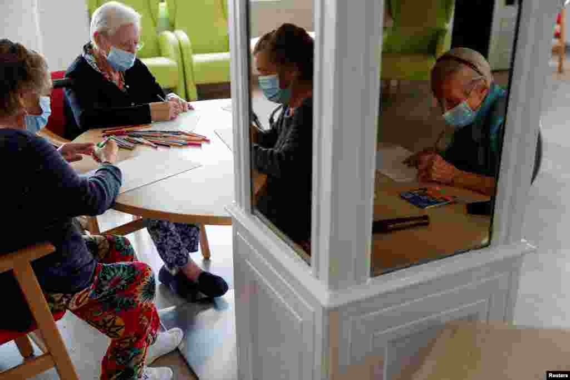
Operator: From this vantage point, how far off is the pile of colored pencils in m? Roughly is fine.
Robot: 3.0 m
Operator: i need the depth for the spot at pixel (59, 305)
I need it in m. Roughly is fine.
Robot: 2.4 m
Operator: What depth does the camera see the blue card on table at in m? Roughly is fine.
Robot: 2.1 m
